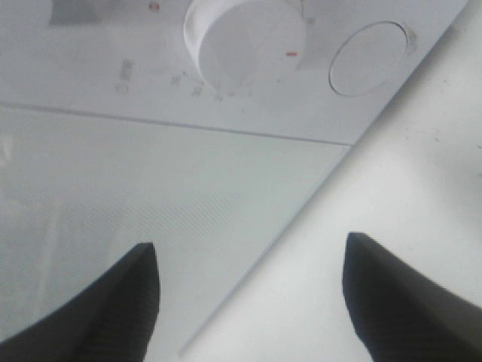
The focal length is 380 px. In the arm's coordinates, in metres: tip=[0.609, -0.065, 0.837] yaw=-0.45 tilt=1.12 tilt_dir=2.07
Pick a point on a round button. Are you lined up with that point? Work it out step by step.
Round button: pixel (368, 56)
Spot straight below the gripper: (434, 258)
Gap right in the picture ≈ 0.015 m, ignoring height (the point only appears left of the landing spot because of the viewpoint)
Gap up in the picture ≈ 0.079 m
Picture right, in the arm's axes = (cos(yaw), sin(yaw)) = (cos(-0.45), sin(-0.45)) = (0.900, -0.435)
Picture up, in the arm's axes = (-sin(yaw), cos(yaw)) = (0.435, 0.900)
Move = gap right × picture right + gap up × picture up = 0.015 × (0.900, -0.435) + 0.079 × (0.435, 0.900) = (0.048, 0.065) m
New position = tip + move = (0.609, -0.065) + (0.048, 0.065) = (0.657, 0.000) m
Length of the move = √(0.048² + 0.065²) = 0.081 m
Lined up (within 0.02 m)? 0.081 ≥ 0.02, so no
